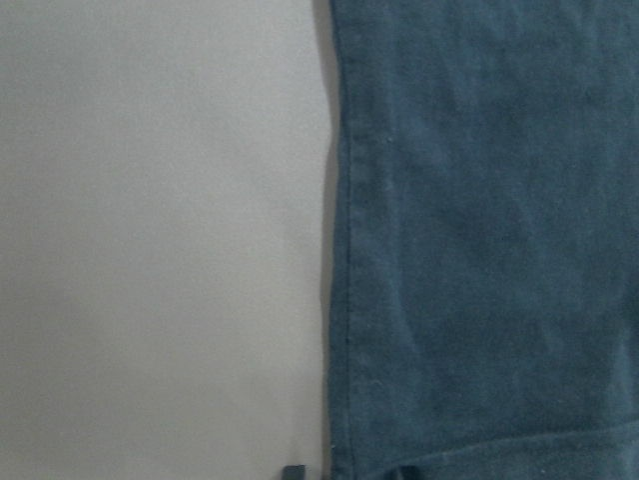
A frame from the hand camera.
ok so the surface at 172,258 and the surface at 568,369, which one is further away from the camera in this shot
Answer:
surface at 568,369
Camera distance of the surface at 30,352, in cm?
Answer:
13.6
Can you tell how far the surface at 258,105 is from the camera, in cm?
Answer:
15.0
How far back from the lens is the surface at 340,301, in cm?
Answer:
15.4
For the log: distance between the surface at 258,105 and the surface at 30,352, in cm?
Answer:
10.2
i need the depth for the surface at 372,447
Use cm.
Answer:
15.4
